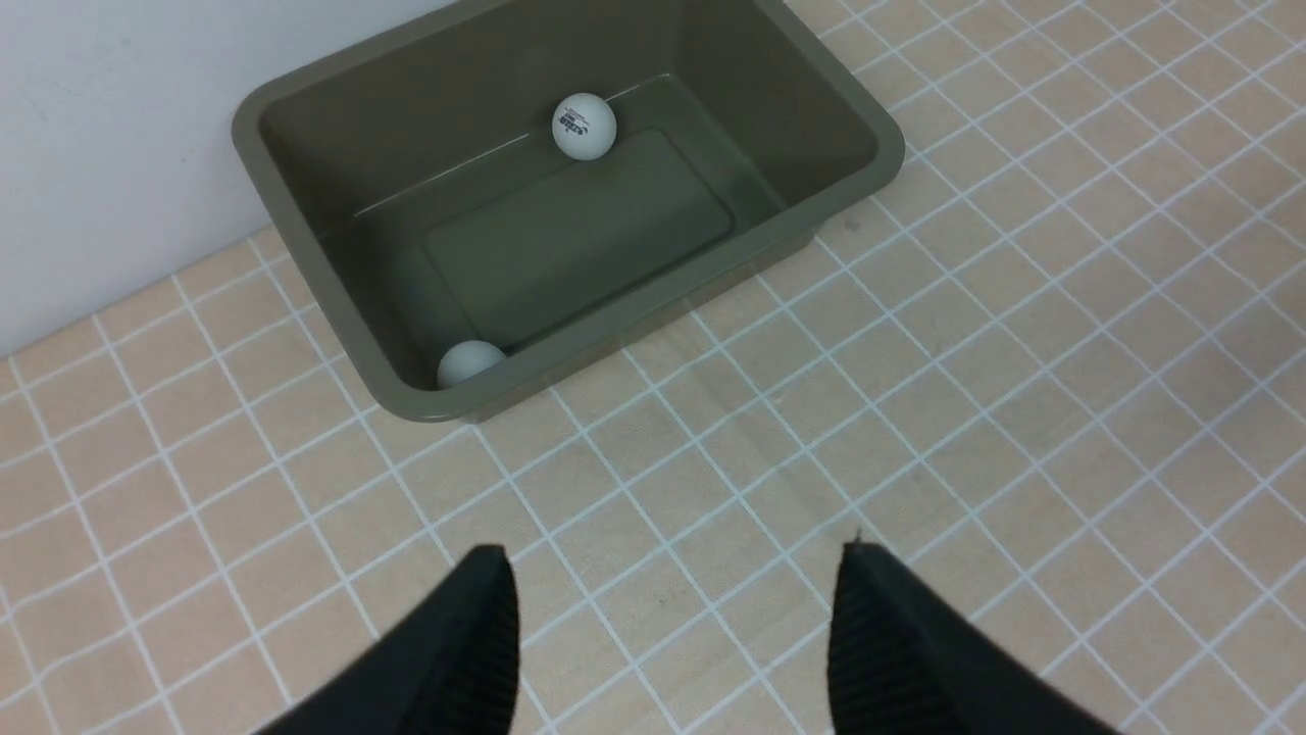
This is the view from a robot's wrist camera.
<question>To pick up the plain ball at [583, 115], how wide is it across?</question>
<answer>Best guess: 0.039 m.</answer>
